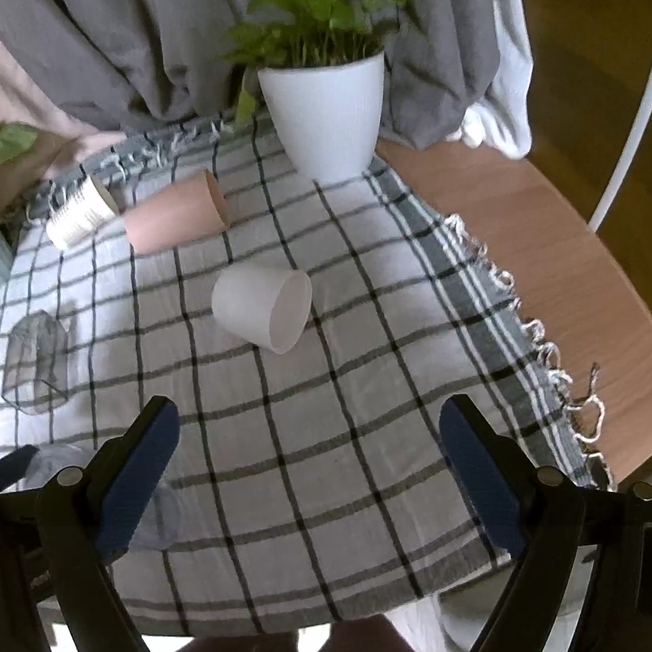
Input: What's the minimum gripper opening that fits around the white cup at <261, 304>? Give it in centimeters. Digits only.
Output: 8.3
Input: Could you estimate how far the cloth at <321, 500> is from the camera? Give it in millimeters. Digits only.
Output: 244
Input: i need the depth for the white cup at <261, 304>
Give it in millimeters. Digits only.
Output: 276
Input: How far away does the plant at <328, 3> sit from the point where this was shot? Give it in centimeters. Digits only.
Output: 24.7
